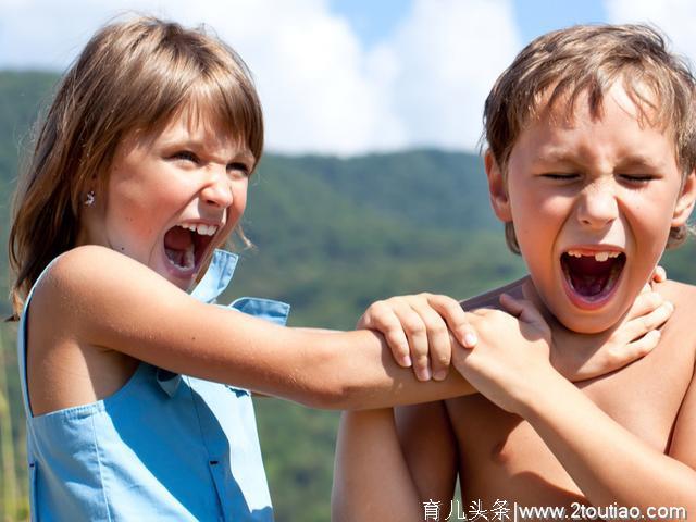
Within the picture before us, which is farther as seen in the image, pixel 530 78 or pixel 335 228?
pixel 335 228

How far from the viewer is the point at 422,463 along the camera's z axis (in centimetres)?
270

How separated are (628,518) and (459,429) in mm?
524

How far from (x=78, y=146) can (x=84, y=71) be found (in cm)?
20

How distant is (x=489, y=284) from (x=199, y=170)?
41.7 meters

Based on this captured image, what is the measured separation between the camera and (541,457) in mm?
2645

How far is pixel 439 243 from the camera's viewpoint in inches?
2202

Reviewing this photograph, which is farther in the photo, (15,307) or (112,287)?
(15,307)

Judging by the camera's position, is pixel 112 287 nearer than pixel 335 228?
Yes

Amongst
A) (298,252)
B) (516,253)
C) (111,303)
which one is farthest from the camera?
(298,252)

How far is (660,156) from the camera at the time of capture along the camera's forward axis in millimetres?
2578

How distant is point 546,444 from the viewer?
2.47m

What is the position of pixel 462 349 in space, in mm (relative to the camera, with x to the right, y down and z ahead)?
(255, 197, 2518)

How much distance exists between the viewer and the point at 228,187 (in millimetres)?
2809

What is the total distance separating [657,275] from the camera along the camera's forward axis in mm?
2828

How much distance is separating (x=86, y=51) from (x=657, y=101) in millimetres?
1410

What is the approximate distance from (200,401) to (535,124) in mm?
1036

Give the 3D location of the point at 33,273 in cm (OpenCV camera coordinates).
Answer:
(-81, 3, 292)

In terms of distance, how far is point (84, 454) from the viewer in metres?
2.48

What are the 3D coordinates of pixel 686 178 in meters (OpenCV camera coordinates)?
(0.82, -0.20, 2.74)

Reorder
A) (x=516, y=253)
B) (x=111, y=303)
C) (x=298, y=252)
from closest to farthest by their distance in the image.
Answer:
(x=111, y=303)
(x=516, y=253)
(x=298, y=252)

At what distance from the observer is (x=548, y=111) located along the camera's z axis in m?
2.60

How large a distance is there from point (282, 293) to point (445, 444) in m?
44.4
